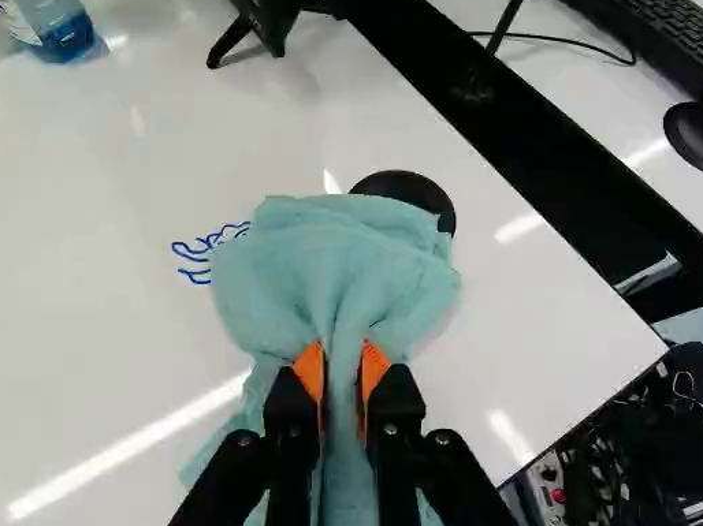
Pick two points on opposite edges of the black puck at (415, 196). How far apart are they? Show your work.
Physical size ~ 7.8 cm
Opposite edges: (368, 176), (456, 214)
Size in pixels = sqrt((456 - 368)**2 + (214 - 176)**2) = 96 px
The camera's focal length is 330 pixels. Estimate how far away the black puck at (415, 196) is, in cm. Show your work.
Distance = focal length * physical size / size in pixels = 330 * 7.8 / 96 = 26.8 cm
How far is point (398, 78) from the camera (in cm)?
31.5
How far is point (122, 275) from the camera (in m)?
0.245
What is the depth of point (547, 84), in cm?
30.2
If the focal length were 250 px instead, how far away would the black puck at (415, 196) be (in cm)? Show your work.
Distance = focal length * physical size / size in pixels = 250 * 7.8 / 96 = 20.3 cm
